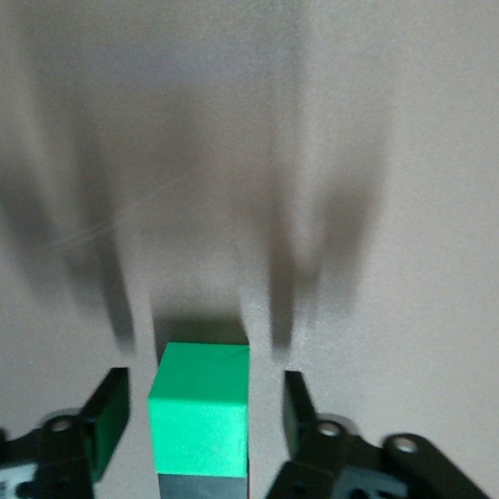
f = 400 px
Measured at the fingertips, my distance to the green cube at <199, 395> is 3 cm.
